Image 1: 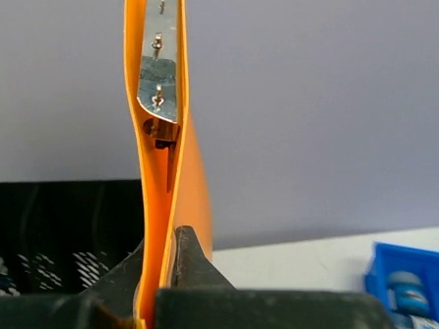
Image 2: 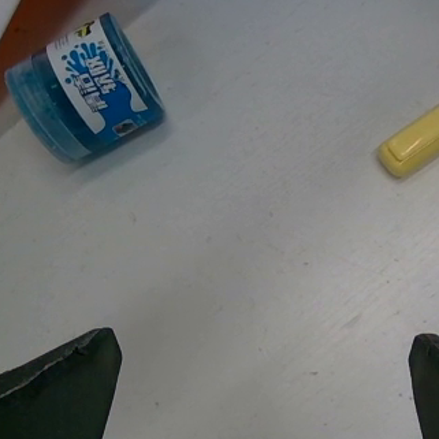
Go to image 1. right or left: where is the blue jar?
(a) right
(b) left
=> a
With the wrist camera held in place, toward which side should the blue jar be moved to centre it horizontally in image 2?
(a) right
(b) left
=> a
